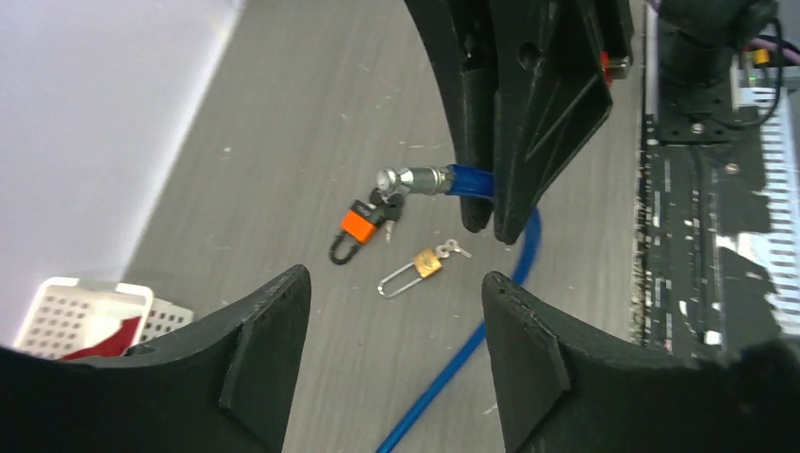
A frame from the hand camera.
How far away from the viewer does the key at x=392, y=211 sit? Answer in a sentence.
The key at x=392, y=211 sits about 51.6 centimeters away.
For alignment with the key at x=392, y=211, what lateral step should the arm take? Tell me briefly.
Probably 0.6 centimeters left.
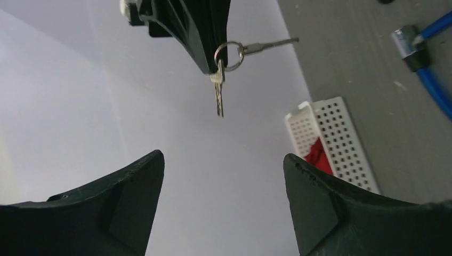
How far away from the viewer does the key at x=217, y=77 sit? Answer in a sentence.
The key at x=217, y=77 sits about 15.3 centimeters away.
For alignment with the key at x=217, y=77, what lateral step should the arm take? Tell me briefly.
Probably 0.3 centimeters left.
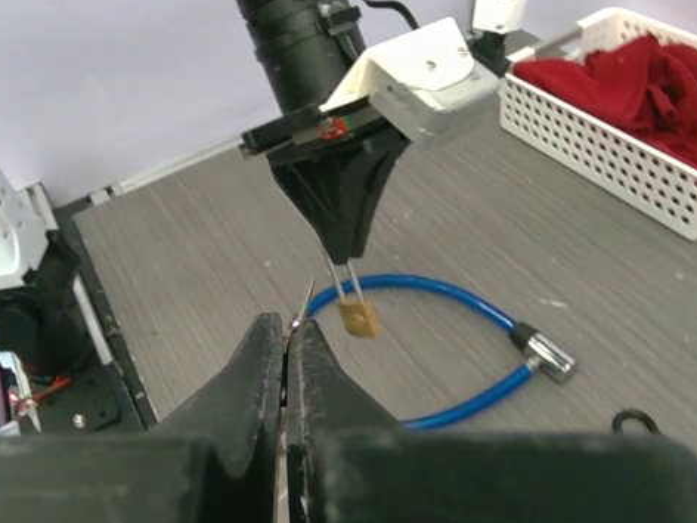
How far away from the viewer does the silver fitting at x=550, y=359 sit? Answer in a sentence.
The silver fitting at x=550, y=359 sits about 53.6 centimeters away.
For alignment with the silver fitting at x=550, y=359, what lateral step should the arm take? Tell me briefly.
Probably 21.7 centimeters right.
